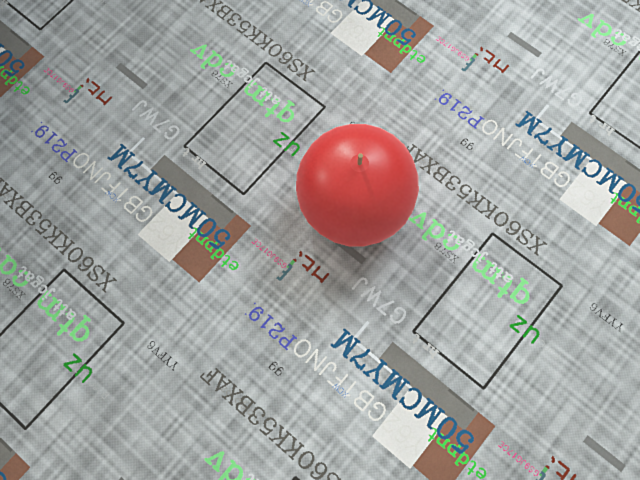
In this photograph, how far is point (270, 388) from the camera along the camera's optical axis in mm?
410

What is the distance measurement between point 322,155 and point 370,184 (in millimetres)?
32

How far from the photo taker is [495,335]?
0.42 meters

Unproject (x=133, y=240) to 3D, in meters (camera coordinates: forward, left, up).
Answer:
(0.437, 0.117, 0.000)

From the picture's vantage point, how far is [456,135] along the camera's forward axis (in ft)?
1.50

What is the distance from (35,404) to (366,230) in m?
0.22

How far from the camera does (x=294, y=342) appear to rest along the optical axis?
0.42 metres

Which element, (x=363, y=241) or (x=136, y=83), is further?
(x=136, y=83)

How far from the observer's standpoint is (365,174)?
378 millimetres

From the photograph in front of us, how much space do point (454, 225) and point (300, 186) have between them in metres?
0.11

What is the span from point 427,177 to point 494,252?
0.209 ft

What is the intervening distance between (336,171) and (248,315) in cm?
10.7

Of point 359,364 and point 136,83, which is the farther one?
point 136,83

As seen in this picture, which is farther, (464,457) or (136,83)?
(136,83)

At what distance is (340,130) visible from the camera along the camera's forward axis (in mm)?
395

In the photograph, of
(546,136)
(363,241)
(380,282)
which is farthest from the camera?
(546,136)

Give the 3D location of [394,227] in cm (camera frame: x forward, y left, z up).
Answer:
(39.5, -4.2, 0.7)

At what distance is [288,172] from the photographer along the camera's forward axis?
1.474 feet

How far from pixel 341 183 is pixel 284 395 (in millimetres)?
129

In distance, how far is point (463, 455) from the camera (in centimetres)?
39.8

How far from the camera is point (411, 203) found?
395 millimetres

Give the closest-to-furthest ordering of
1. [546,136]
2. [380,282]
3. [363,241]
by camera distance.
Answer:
[363,241], [380,282], [546,136]

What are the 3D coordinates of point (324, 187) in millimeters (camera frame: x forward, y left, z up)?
(381, -2, 29)
